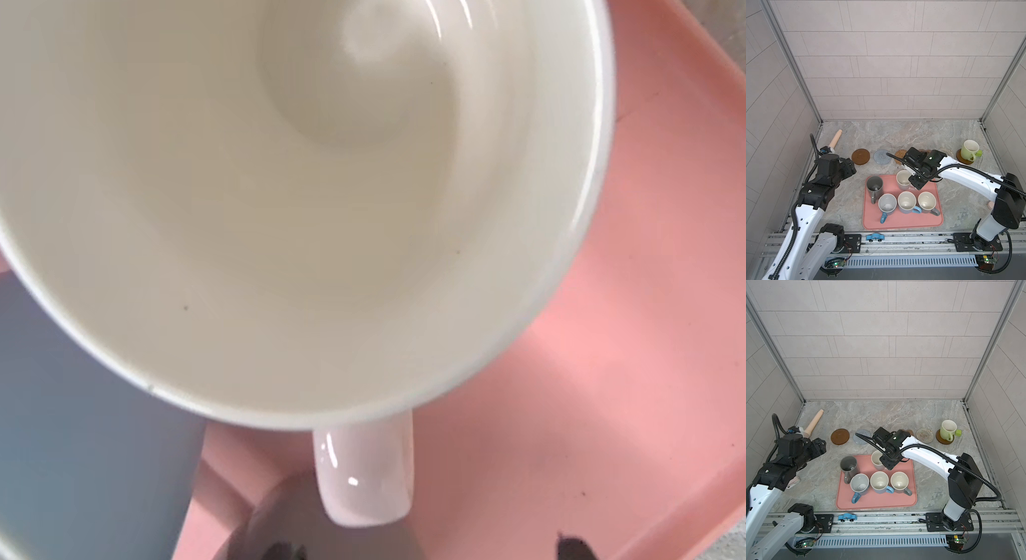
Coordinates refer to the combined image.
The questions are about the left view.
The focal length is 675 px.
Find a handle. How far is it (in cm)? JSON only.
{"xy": [364, 472], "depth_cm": 11.4}
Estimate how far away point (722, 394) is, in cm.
21.3
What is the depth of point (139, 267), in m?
0.104
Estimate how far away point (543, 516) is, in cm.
22.2
